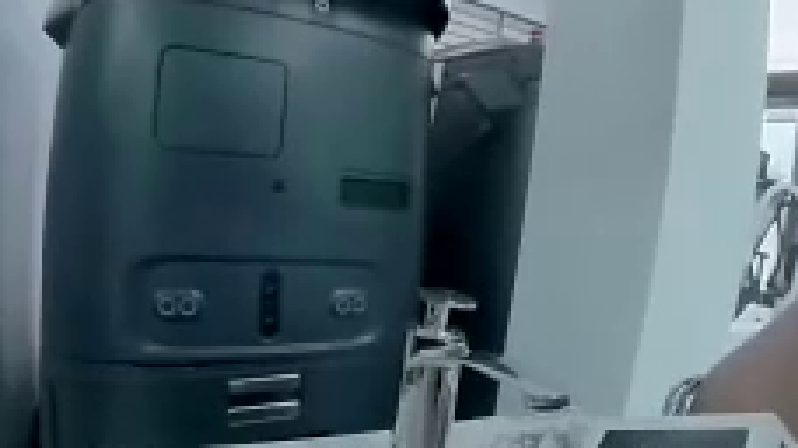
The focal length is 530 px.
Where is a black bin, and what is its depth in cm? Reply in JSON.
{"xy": [239, 169], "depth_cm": 64.1}
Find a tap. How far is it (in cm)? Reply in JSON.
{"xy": [428, 414], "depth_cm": 36.2}
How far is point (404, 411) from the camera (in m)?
0.366
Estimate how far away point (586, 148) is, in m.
0.690
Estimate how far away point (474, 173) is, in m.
1.107
